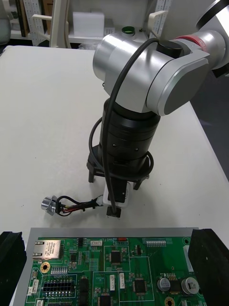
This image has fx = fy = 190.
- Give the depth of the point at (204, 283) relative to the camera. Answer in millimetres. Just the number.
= 88
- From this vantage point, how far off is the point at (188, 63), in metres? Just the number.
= 0.200
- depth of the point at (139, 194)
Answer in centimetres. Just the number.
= 42.0
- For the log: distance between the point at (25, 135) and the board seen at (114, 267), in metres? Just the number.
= 0.419
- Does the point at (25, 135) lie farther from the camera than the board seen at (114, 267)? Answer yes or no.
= Yes.
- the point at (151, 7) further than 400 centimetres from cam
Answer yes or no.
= No.
